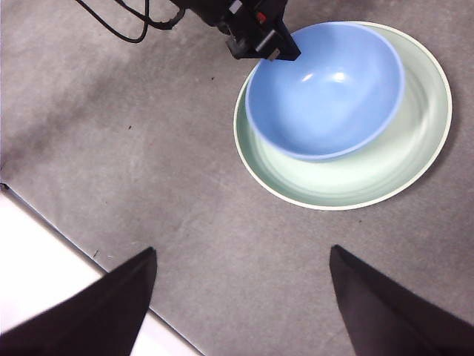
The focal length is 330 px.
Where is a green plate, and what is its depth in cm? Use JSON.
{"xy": [370, 178], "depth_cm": 31.2}
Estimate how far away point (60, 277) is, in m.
0.38
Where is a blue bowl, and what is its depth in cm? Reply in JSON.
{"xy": [325, 89], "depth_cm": 36.1}
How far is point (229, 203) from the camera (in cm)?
35.2
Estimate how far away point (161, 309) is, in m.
0.34
